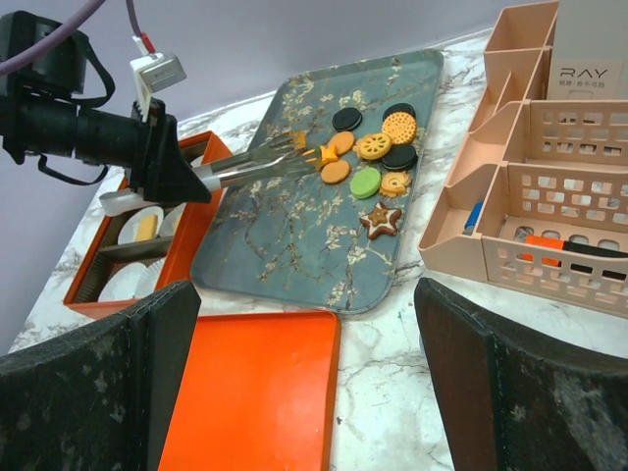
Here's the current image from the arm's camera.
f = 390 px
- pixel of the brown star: column 381, row 218
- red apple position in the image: Red apple not found.
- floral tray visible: Yes.
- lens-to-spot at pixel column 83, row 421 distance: 0.080 m.
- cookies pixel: column 374, row 147
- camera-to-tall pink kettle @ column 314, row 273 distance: No tall pink kettle in view.
